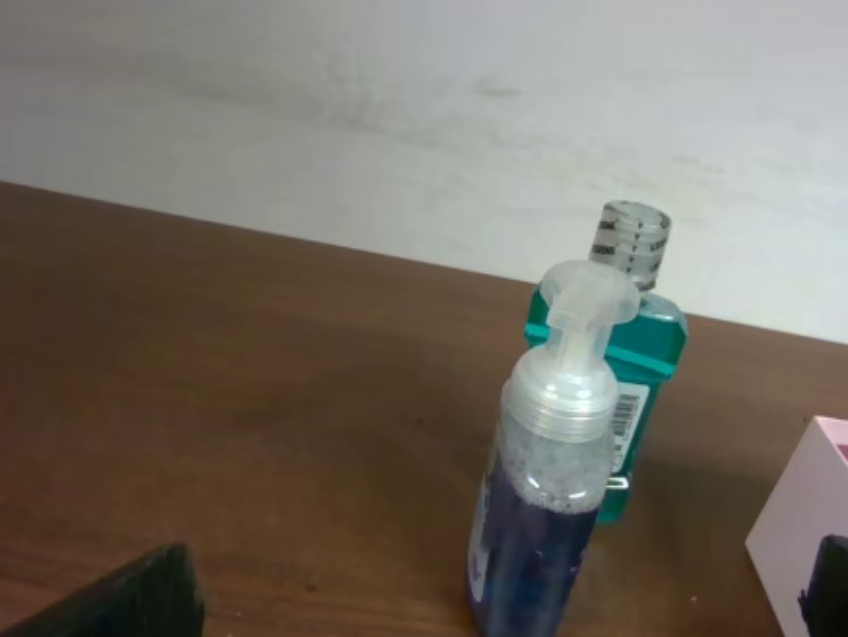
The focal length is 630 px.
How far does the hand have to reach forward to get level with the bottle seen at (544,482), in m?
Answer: 0.115 meters.
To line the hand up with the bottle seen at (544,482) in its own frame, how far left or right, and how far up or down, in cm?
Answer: 1.3 centimeters to the right, 7.2 centimeters down.
